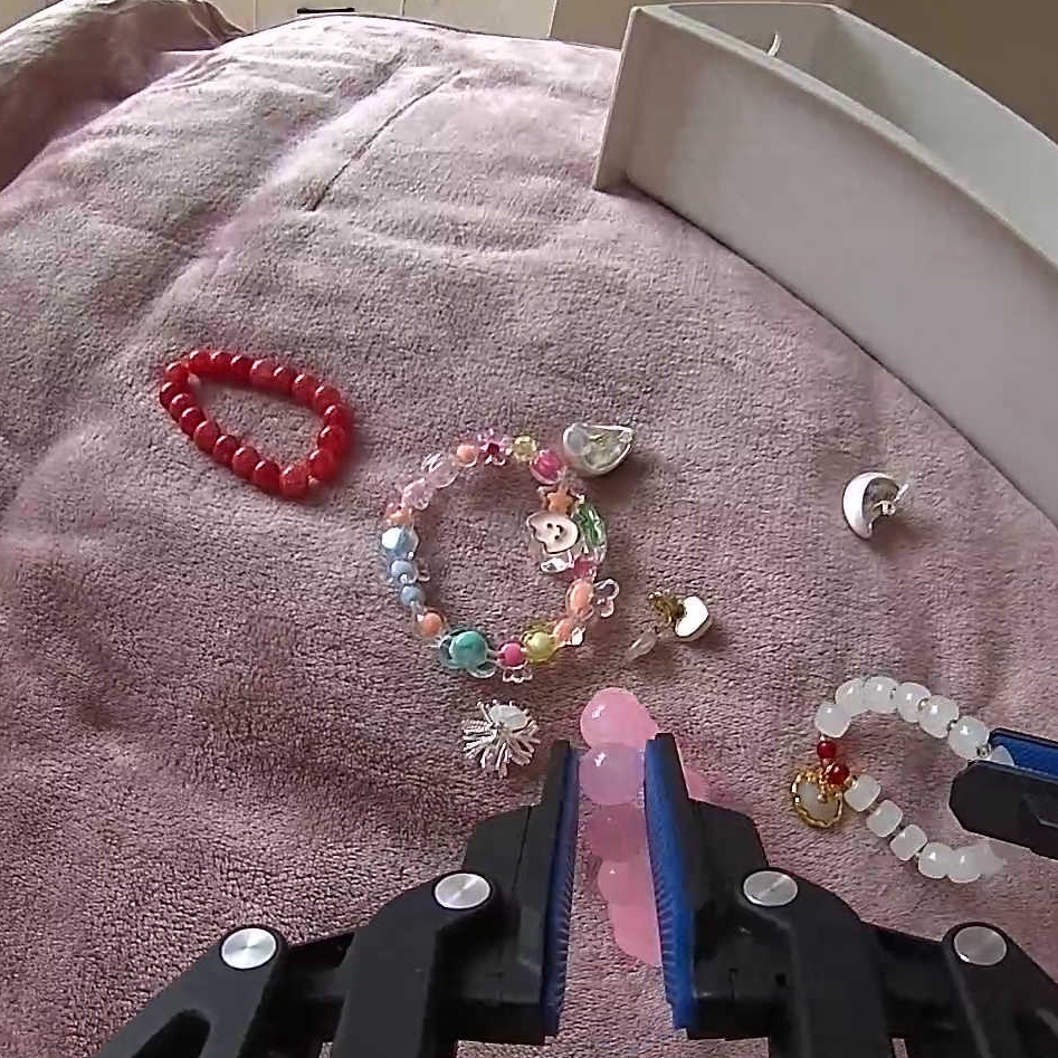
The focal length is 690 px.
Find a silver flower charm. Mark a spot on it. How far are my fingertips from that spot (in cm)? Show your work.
Where the fingertips would meet: at (597, 769), depth ≈ 13.1 cm
Silver flower charm: at (501, 736), depth ≈ 17.7 cm
Ahead = object depth − fingertip depth = 17.7 − 13.1 = 4.6 cm
Right of the fingertips ≈ -2.6 cm
Down from the fingertips ≈ 0.4 cm
Total distance = √(ahead² + right² + down²) = √(4.6² + (-2.6)² + 0.4²) = 5.3 cm
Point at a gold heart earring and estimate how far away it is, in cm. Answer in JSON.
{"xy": [683, 619], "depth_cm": 20.5}
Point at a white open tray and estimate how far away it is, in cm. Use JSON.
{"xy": [906, 265], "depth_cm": 22.7}
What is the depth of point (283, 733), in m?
0.165
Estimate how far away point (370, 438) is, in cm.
21.5
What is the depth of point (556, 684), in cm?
18.9
